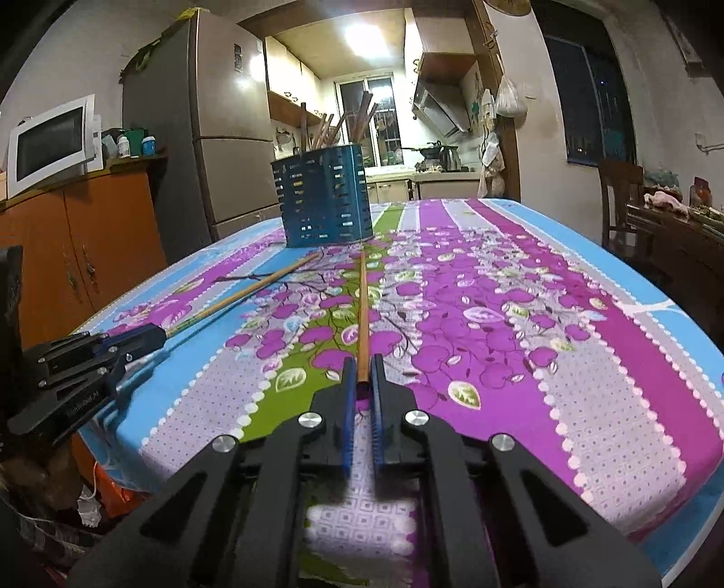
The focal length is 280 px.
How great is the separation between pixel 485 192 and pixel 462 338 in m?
1.602

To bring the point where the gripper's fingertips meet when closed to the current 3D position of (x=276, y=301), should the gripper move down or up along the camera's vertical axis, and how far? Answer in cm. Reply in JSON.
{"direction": "up", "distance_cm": 3.5}

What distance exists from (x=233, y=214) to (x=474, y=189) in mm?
1416

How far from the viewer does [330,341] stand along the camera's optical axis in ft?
0.579

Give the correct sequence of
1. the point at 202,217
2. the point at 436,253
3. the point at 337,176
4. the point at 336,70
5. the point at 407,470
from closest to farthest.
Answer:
the point at 407,470 < the point at 436,253 < the point at 337,176 < the point at 202,217 < the point at 336,70

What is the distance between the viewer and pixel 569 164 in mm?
1166

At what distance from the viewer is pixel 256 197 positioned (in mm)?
1153

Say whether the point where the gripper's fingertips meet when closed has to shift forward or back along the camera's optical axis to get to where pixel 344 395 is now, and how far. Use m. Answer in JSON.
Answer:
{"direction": "back", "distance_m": 0.032}

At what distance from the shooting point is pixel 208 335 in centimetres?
20.2

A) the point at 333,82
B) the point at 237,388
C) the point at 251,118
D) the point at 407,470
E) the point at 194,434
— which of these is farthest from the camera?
the point at 333,82

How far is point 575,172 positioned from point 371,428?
6.080ft

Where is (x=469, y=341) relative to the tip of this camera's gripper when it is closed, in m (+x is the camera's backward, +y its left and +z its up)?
(-0.024, -0.061, 0.012)

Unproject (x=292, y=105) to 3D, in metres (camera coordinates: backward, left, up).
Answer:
(-2.076, 0.675, 1.816)

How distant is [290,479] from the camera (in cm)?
5.5

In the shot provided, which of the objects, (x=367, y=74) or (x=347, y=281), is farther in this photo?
(x=367, y=74)

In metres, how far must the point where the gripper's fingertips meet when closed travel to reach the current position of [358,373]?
0.005

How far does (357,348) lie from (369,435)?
0.060 meters

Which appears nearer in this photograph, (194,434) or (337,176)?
(194,434)

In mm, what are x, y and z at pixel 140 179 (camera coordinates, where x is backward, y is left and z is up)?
(-742, 871, 466)

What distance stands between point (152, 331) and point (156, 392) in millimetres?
48

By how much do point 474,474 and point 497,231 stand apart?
1.217 ft

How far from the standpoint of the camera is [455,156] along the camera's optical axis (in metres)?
1.867

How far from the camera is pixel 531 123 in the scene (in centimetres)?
110.7

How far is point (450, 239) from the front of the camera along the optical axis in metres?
0.351

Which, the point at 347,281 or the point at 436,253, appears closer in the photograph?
the point at 347,281

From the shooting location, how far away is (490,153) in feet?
4.341

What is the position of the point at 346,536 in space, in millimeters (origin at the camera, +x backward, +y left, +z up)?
(-66, 6, -78)
